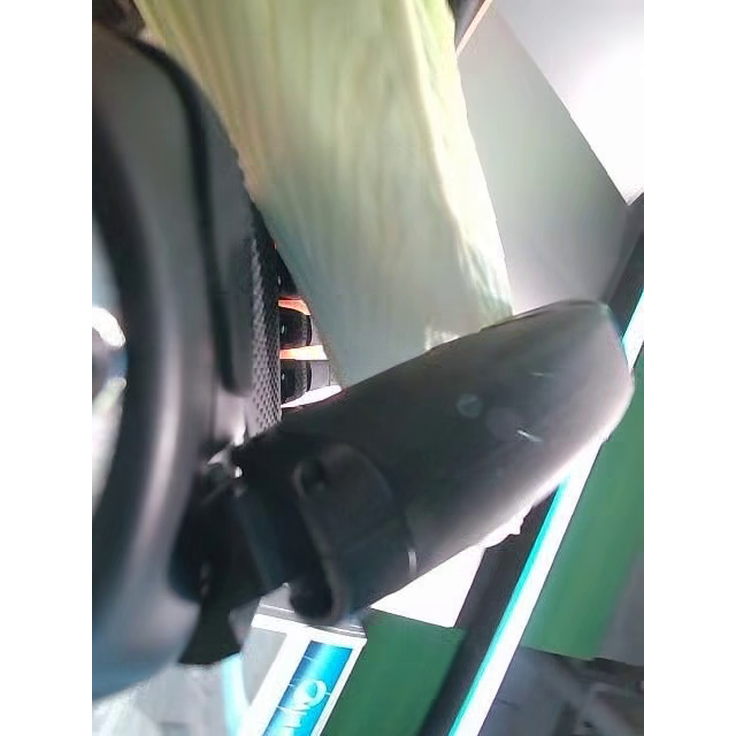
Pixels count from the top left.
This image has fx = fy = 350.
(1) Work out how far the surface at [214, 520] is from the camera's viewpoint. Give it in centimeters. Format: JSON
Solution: {"answer_cm": 5}
